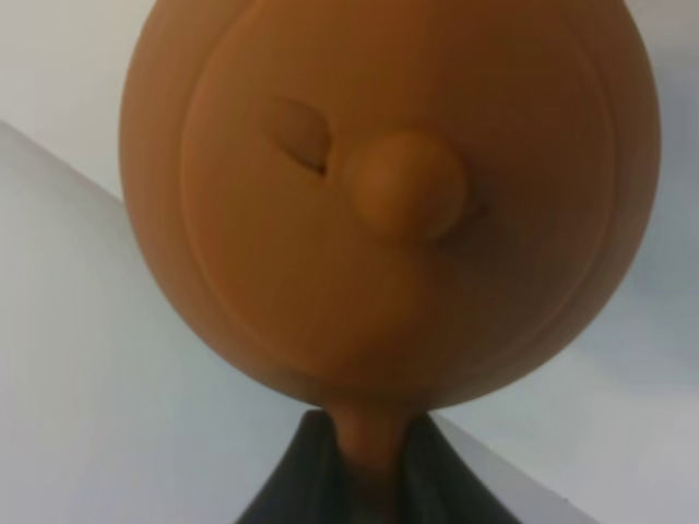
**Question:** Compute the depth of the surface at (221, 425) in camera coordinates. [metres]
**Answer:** Around 0.361m.

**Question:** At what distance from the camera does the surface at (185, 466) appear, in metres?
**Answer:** Around 0.355m.

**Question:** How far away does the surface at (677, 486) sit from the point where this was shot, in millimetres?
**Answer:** Around 273mm.

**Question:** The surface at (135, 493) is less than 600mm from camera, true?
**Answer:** Yes.

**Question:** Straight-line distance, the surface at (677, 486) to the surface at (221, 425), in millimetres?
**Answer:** Around 223mm.

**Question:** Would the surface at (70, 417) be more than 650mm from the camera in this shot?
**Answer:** No.

